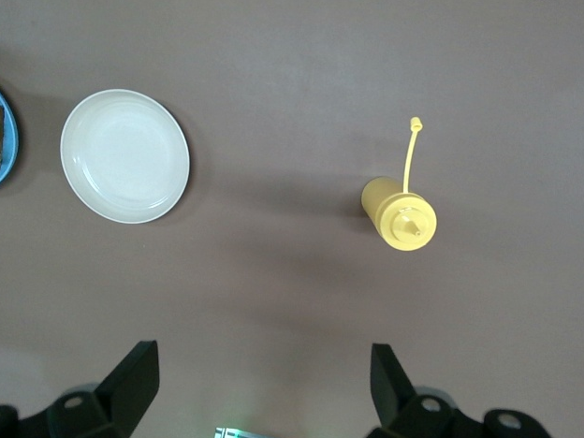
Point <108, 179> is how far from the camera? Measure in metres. 0.565 m
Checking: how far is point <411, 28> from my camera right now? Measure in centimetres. 49.5 cm
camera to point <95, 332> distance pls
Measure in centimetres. 64.0 cm
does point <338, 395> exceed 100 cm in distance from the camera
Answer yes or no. no
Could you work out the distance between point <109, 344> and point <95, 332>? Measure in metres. 0.033 m
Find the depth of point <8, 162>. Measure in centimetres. 55.8 cm
